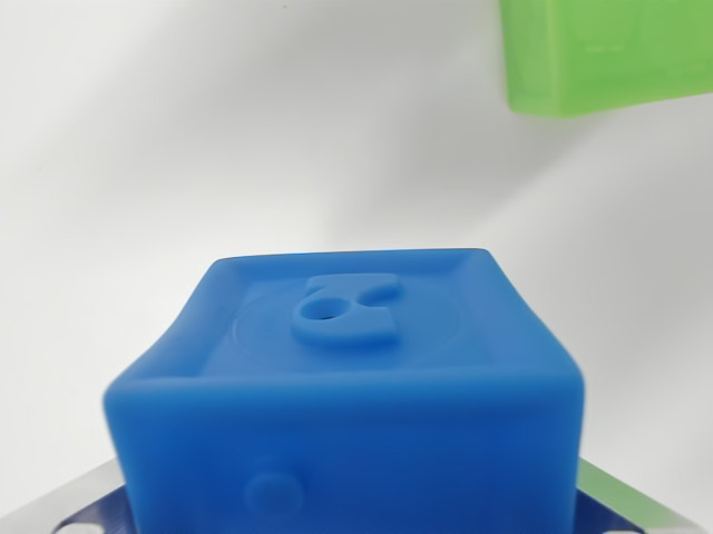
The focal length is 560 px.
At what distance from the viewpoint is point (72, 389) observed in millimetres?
252

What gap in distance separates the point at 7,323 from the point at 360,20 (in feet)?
0.631

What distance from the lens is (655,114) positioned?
21.3 cm

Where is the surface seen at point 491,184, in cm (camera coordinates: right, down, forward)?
(5.0, -3.3, 22.2)

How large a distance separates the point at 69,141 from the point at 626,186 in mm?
216

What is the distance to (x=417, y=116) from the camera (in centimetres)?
21.4

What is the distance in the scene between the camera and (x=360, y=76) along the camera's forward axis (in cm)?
21.0

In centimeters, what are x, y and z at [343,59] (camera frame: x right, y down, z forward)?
(-0.8, -7.7, 20.8)

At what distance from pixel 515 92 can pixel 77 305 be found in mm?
195

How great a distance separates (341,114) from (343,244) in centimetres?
5.1

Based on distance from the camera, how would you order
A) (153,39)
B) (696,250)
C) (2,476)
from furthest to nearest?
1. (2,476)
2. (696,250)
3. (153,39)

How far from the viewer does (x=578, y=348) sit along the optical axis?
0.242m

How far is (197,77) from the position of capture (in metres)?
0.211

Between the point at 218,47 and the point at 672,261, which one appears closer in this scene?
the point at 218,47

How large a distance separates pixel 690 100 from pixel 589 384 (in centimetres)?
12.1

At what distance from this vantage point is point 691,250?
229mm

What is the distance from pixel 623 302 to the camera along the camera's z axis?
0.774 ft

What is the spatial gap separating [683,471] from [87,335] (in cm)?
27.3

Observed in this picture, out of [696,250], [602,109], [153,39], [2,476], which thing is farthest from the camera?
[2,476]

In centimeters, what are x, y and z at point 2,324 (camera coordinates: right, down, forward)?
(-15.5, 2.4, 24.3)

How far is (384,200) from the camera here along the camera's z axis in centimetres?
22.4

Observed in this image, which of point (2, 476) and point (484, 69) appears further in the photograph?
point (2, 476)

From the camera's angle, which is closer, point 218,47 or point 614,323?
point 218,47
